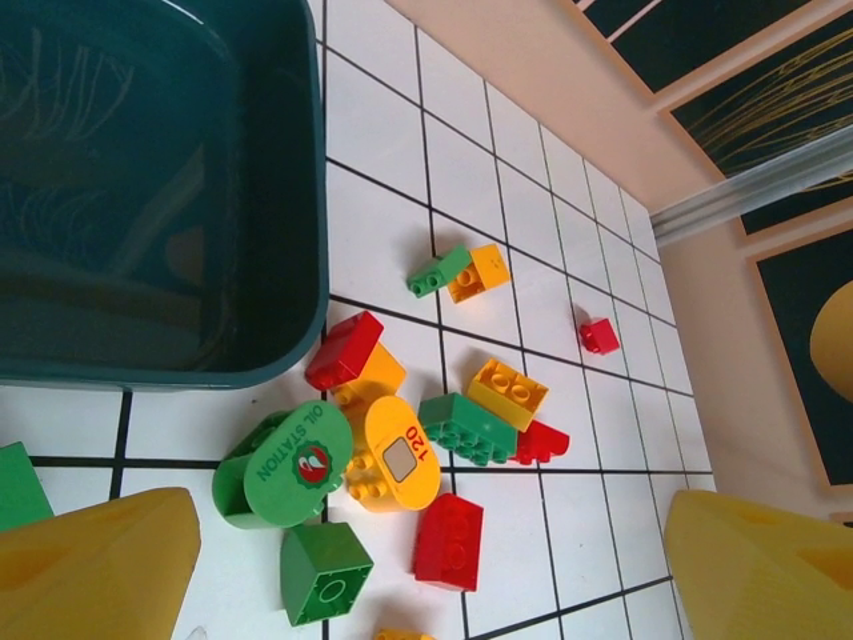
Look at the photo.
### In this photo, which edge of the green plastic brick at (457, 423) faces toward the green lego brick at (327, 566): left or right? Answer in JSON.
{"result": "left"}

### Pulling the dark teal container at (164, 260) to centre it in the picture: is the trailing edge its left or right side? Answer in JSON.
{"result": "left"}

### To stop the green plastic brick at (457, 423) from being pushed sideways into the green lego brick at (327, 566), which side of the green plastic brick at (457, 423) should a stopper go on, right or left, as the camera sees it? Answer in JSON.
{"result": "left"}

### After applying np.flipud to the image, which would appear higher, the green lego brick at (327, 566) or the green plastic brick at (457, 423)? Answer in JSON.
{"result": "the green lego brick"}

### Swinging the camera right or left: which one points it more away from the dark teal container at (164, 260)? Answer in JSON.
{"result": "right"}

